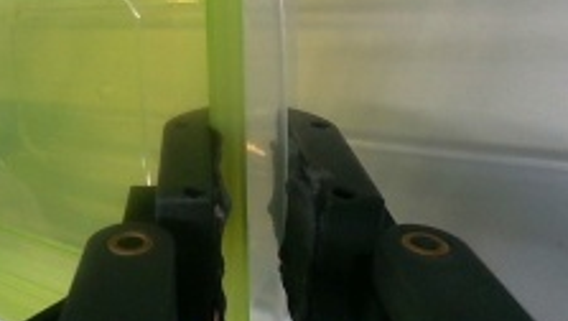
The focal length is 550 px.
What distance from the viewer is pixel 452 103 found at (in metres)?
0.154

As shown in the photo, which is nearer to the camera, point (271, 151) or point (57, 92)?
point (271, 151)

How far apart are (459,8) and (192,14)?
0.074m

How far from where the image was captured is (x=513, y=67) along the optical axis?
15.0cm

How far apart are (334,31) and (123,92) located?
6.7 centimetres

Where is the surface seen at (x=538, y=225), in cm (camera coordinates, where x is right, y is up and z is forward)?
(6.2, -1.6, 15.1)

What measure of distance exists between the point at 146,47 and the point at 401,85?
2.80 inches

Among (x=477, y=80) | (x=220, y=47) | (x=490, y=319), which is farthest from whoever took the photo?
(x=477, y=80)

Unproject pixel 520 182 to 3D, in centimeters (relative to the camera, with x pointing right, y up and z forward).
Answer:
(5.9, -0.5, 15.4)

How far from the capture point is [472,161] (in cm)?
15.9

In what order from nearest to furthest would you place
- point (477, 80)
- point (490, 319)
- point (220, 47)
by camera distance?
1. point (490, 319)
2. point (220, 47)
3. point (477, 80)

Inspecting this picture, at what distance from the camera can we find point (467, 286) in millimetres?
67

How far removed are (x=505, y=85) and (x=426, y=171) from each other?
0.031 m

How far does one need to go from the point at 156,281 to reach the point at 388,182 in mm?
113

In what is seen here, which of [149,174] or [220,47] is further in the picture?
[149,174]

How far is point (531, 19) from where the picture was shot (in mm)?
151

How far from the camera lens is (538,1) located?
15.1 centimetres

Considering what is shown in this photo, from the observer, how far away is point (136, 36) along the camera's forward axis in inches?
5.69

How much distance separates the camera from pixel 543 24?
5.86 inches

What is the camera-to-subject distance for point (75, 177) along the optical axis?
0.162 metres

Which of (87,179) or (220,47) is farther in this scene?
(87,179)

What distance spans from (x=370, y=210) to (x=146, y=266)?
31mm

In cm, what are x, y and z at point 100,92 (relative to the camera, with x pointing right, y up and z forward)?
(-5.3, 2.0, 15.4)
